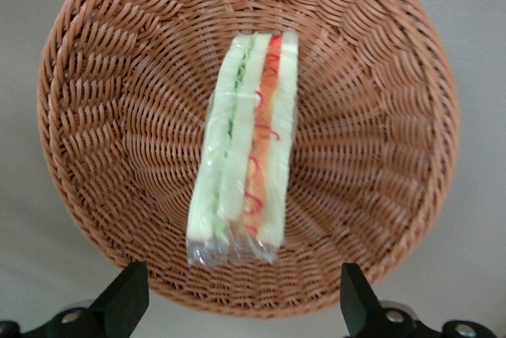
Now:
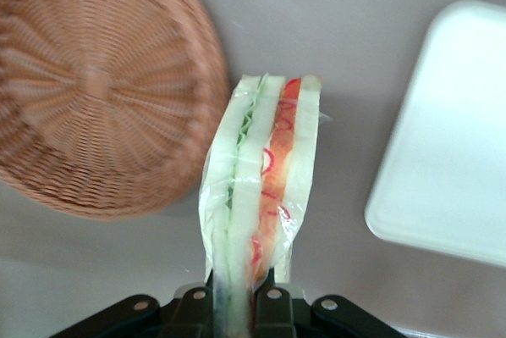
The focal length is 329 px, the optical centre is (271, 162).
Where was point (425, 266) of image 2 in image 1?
out of view
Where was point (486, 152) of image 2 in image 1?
out of view
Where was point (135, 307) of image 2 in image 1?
on the gripper
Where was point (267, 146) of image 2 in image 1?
moved
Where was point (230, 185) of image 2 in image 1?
moved
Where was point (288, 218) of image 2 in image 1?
moved
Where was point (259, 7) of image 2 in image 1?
[486, 130]
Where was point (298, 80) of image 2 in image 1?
moved
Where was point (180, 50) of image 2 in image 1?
[373, 147]
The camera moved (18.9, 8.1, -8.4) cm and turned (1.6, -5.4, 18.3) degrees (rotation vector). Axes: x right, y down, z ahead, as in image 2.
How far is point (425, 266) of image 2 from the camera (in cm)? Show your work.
Same point in image 1: out of view, so can't triangulate
Estimated depth ≈ 42.6 cm
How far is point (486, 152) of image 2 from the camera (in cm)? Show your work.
Same point in image 1: out of view, so can't triangulate
Estimated depth ≈ 36.0 cm
